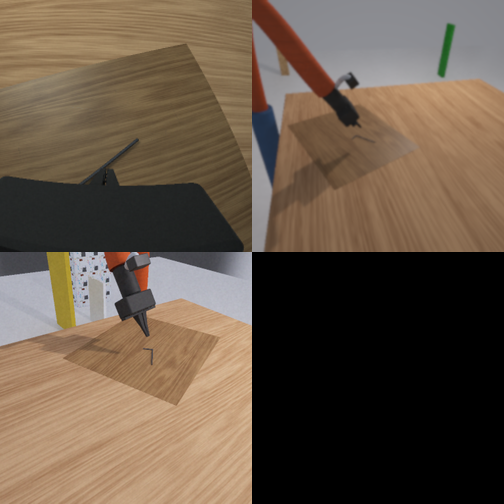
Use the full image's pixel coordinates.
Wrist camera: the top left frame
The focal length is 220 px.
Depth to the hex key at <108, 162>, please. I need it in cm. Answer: From the viewpoint of this photo, the hex key at <108, 162> is 21 centimeters away.
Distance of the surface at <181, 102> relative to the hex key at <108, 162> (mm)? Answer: Going straight from the hex key at <108, 162> to the surface at <181, 102> covers 103 millimeters.
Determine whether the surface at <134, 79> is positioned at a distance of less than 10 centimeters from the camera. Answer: No
